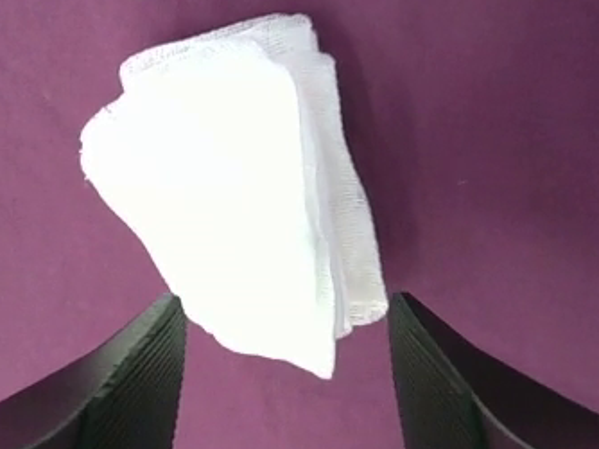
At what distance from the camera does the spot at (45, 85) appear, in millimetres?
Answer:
about 198 millimetres
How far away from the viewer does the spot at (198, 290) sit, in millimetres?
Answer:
about 168 millimetres
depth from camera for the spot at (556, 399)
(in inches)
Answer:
about 3.5 inches
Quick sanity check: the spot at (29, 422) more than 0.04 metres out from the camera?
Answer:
yes
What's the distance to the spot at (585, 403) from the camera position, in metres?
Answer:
about 0.173 metres
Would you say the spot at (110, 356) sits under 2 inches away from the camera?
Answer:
no
